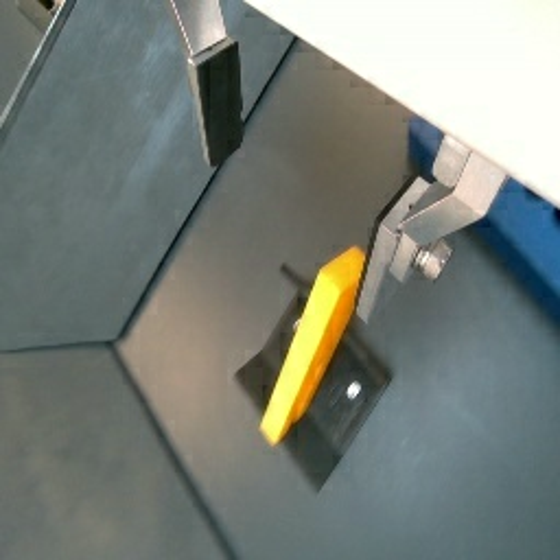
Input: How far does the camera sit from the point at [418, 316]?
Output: 339 mm
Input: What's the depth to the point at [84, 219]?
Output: 421 mm
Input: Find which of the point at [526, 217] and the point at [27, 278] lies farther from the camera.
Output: The point at [27, 278]
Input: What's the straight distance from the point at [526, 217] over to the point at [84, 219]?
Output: 464 mm
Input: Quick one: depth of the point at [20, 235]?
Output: 409 mm
